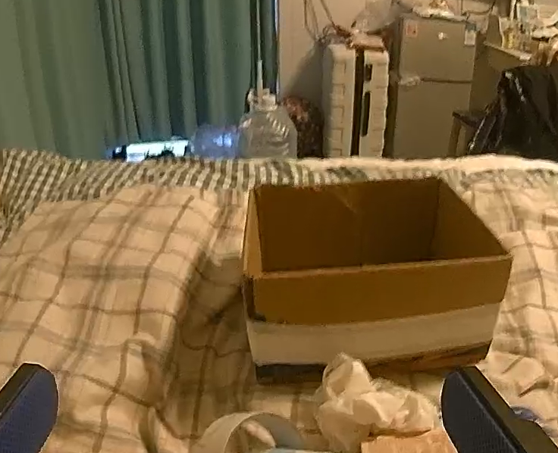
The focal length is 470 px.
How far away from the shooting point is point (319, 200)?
510 mm

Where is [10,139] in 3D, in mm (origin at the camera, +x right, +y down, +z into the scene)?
(-846, -282, 1292)

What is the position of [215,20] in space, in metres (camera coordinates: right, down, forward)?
(-0.321, -1.092, 2.282)

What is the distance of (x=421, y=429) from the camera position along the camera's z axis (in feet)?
0.983

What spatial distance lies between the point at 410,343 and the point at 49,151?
163.8cm

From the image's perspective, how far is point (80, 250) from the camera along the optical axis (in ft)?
1.582

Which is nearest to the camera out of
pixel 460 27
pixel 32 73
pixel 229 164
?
pixel 229 164

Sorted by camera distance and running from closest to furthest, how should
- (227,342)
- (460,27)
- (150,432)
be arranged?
(150,432) < (227,342) < (460,27)

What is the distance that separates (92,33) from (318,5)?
1.173m

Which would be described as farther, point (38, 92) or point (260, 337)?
point (38, 92)

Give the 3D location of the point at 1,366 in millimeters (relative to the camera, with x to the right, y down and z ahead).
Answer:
(-244, 124, 348)

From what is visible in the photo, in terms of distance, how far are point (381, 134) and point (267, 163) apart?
4.932ft

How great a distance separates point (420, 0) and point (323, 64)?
2.208 feet

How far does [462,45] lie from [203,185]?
6.237 ft

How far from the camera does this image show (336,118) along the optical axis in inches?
84.06

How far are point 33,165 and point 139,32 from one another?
5.906 feet

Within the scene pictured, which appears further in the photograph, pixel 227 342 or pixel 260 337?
pixel 227 342

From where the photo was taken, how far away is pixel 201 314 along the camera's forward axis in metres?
0.462

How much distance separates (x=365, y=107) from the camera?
2.107 metres

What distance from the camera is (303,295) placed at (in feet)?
1.123

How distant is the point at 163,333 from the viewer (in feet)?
1.303

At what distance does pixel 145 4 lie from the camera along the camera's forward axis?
219.7cm

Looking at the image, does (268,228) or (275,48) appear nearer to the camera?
(268,228)
